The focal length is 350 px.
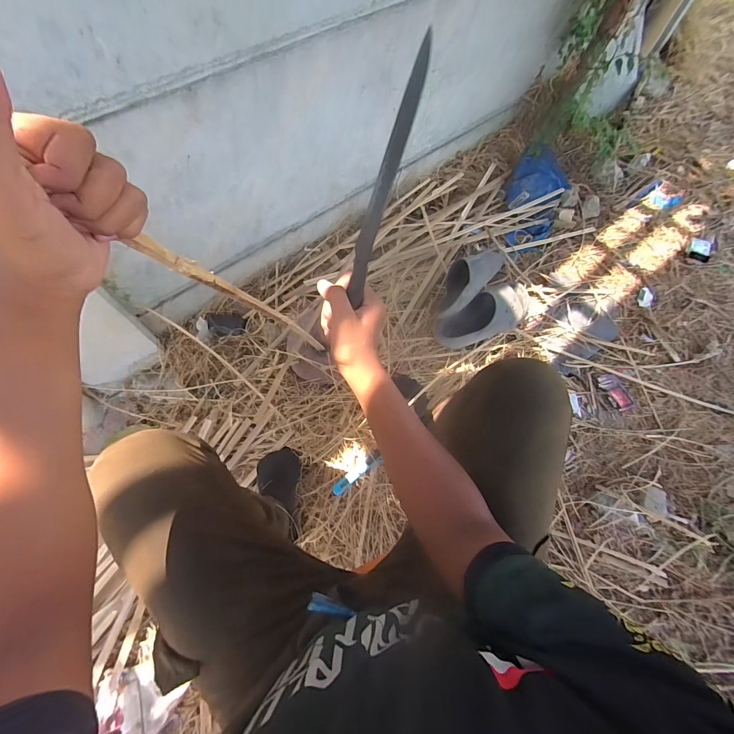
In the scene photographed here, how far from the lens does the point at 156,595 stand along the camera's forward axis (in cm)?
36.4

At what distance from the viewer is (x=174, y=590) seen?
1.184 ft

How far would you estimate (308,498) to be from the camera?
78.7 centimetres

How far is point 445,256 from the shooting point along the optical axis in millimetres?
1050

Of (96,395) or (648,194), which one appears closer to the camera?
(96,395)

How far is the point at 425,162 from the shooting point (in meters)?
1.133

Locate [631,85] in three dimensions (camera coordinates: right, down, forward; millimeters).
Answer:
(993, -1057, 1295)

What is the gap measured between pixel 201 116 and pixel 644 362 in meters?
1.187

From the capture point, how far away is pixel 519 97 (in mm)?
1178

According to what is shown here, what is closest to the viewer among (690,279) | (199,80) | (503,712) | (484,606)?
(503,712)

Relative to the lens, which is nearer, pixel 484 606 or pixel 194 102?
pixel 484 606

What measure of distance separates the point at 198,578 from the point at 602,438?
0.898 m

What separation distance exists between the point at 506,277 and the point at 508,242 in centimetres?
14.9

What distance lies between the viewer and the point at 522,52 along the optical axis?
1035 millimetres

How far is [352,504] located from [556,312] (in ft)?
2.579

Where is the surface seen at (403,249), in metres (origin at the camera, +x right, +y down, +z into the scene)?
(0.115, -0.367, 1.075)

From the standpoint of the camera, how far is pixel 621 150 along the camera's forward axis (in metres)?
1.200

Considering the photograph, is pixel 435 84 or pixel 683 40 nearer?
pixel 435 84

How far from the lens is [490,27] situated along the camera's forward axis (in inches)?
35.04

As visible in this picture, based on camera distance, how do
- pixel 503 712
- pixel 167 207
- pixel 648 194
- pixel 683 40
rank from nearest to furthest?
pixel 503 712 → pixel 167 207 → pixel 648 194 → pixel 683 40

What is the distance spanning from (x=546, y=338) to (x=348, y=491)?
2.232 ft

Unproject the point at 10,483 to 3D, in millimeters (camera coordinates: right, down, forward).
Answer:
(-217, 71, 210)

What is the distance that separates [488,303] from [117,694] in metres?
1.130
